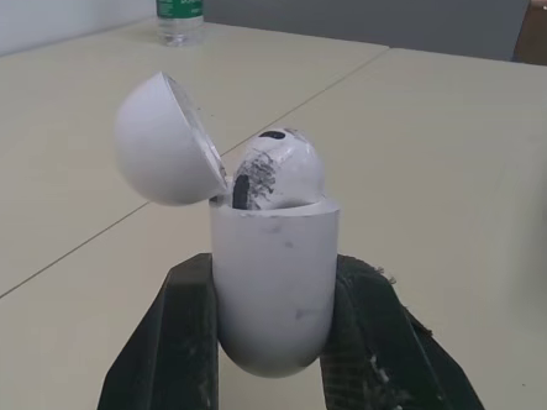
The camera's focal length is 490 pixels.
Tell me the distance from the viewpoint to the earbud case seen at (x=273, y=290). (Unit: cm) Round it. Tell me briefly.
I'd say 7 cm.
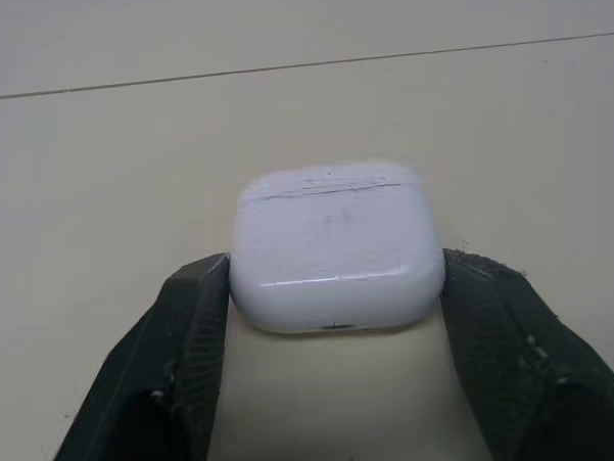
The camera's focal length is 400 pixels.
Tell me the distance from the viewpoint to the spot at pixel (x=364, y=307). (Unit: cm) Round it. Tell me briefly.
I'd say 9 cm.
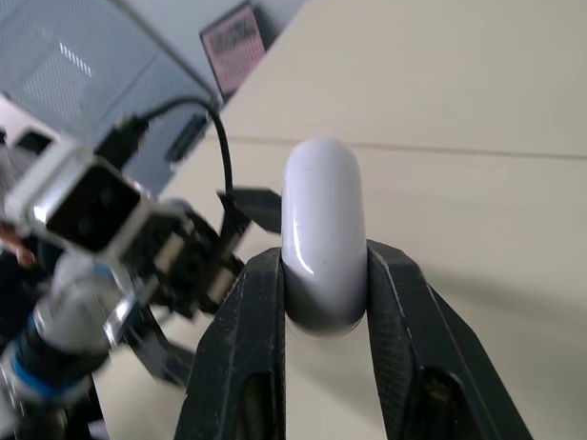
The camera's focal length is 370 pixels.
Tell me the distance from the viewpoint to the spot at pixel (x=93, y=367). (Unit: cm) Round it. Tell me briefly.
I'd say 29 cm.
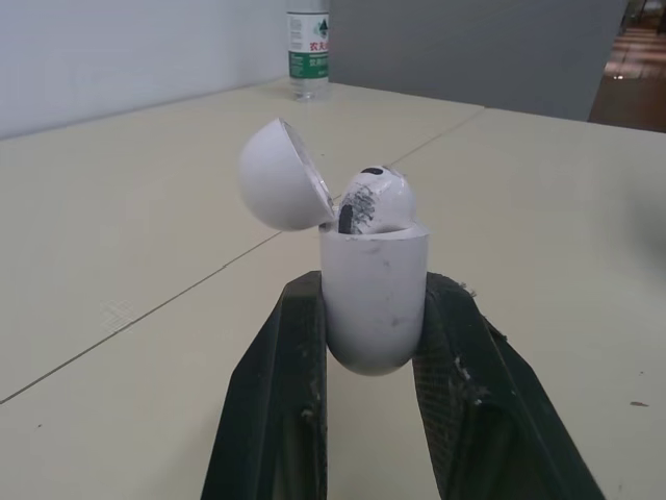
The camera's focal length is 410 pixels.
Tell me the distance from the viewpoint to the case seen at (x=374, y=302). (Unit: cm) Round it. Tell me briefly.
I'd say 7 cm.
